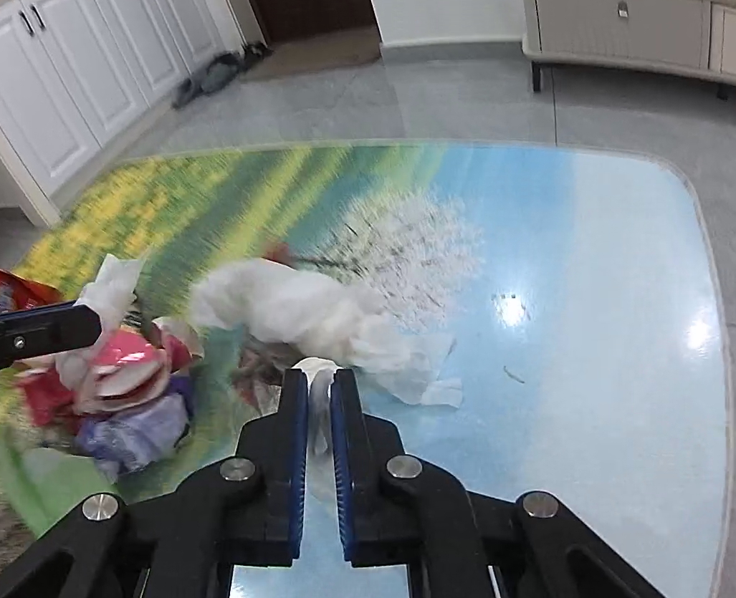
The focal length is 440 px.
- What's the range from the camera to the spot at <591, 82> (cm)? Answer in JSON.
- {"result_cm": 125.2}
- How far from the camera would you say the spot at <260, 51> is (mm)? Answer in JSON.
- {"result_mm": 2177}
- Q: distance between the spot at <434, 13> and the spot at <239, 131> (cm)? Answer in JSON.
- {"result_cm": 90.3}
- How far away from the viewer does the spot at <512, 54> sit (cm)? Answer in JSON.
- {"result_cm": 143.4}
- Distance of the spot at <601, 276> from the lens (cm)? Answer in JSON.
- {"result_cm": 20.0}
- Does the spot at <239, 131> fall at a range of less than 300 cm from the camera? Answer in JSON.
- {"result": true}
